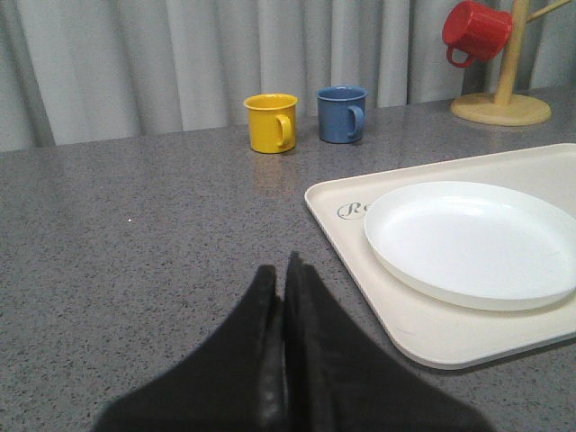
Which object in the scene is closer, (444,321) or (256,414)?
(256,414)

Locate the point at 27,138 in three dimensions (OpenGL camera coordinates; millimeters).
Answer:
(-408, 90, -694)

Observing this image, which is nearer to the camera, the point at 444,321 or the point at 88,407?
the point at 88,407

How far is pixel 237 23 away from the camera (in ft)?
2.303

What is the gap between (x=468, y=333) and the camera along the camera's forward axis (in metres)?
0.311

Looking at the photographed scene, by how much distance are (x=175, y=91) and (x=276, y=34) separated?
18.7 centimetres

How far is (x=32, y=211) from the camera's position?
1.669 ft

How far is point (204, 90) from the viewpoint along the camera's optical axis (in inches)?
28.34

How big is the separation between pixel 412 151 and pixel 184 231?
0.340m

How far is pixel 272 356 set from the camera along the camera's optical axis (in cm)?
8.1

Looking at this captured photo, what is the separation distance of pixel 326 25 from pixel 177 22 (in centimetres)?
24.0

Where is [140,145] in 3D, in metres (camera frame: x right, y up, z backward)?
(-0.232, 0.079, -0.693)

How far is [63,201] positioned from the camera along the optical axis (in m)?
0.529

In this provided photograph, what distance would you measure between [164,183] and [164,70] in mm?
236

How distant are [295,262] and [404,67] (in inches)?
28.89

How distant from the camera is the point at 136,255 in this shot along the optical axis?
0.419 meters

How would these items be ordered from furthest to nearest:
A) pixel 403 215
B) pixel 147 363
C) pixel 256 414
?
1. pixel 403 215
2. pixel 147 363
3. pixel 256 414

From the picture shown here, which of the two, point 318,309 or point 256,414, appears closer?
point 256,414

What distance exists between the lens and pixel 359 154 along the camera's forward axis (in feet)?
2.023

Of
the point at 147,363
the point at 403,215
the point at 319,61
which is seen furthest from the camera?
the point at 319,61

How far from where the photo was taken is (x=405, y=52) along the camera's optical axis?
2.525 feet

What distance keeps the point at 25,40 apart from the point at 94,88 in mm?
108

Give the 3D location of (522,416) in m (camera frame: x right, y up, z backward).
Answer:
(0.133, -0.126, -0.254)
